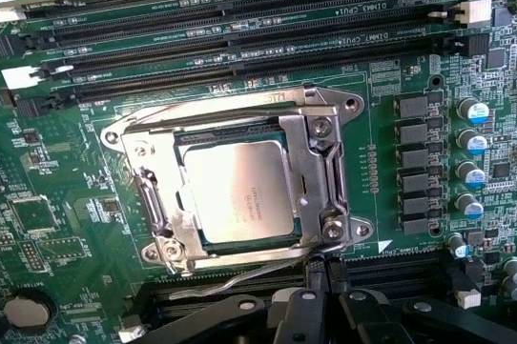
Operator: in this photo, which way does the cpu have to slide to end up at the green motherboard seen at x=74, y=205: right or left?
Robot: left
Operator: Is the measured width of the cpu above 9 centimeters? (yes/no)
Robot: No
